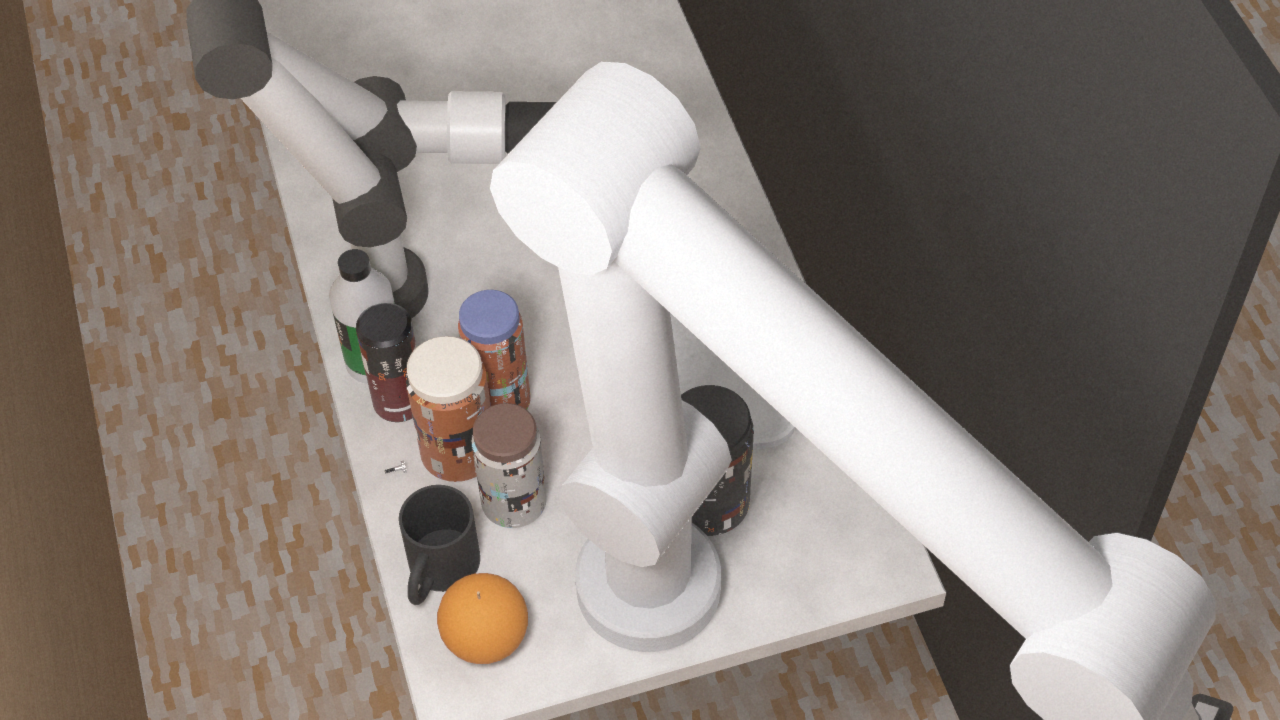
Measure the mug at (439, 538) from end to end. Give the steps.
Real size ≈ 10.0 cm
Edges: (433, 485), (445, 591)
Apparent size = √((445 - 433)² + (591 - 485)²) = 107 px
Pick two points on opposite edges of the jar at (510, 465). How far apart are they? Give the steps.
Real size ≈ 6.0 cm
Edges: (476, 469), (542, 462)
Apparent size = √((542 - 476)² + (469 - 462)²) = 66 px
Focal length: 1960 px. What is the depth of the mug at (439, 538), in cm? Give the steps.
Depth = focal length × real size / apparent size = 1960 × 10.0 / 107 = 183.2 cm
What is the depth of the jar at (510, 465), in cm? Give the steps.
Depth = focal length × real size / apparent size = 1960 × 6.0 / 66 = 178.2 cm
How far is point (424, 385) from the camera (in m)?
1.786
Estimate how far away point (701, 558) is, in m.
1.807
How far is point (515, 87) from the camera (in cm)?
220.2
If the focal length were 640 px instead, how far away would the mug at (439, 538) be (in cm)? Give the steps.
Depth = focal length × real size / apparent size = 640 × 10.0 / 107 = 59.8 cm
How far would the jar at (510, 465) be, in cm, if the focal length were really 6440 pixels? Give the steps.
Depth = focal length × real size / apparent size = 6440 × 6.0 / 66 = 585.5 cm
